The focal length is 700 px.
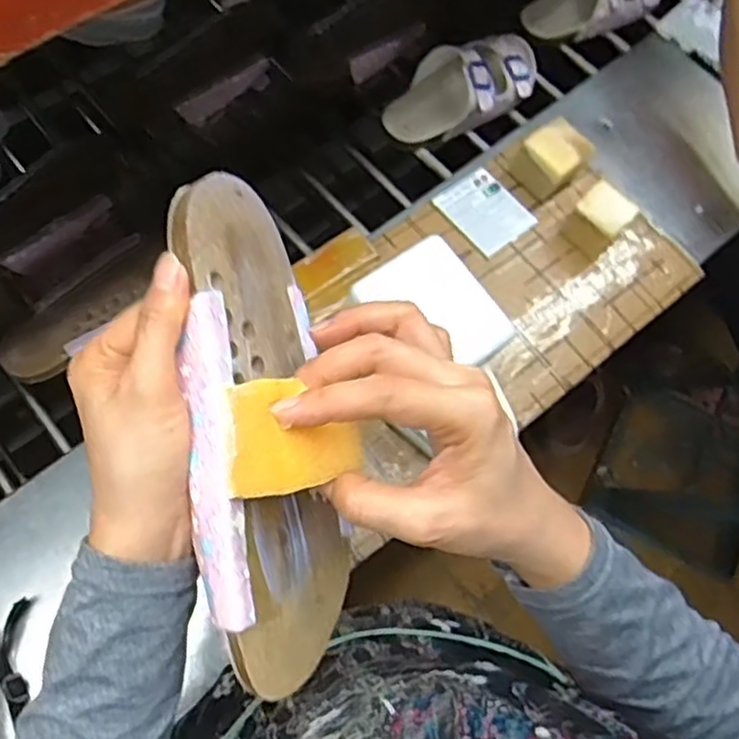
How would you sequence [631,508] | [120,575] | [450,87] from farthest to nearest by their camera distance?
[631,508]
[450,87]
[120,575]

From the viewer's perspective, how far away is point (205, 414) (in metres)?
0.288

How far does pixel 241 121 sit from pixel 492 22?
0.433m

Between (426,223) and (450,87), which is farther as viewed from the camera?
(450,87)

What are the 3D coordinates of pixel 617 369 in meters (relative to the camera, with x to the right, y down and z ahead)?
(0.568, 0.000, 1.696)

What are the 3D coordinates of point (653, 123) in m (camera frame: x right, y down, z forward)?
(0.349, -0.308, 0.915)

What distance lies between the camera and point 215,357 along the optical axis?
0.290 m

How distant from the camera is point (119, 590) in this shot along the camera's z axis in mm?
277

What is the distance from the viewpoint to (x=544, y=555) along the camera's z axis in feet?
1.004

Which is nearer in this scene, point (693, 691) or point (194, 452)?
point (194, 452)

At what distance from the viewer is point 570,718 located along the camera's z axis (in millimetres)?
280

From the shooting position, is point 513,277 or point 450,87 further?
point 450,87

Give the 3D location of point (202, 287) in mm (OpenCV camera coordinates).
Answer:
(-72, -35, 291)

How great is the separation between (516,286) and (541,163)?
0.412 feet

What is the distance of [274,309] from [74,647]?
172 millimetres

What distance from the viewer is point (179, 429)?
0.282m

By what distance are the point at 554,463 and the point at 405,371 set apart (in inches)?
49.60

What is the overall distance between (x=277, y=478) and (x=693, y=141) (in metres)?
0.830

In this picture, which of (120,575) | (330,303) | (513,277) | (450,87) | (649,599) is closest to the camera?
(120,575)

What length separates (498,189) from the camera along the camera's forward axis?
767 millimetres

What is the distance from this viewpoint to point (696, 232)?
79.1cm

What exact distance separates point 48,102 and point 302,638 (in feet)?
2.712

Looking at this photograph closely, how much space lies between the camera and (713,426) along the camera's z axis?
59.96 inches
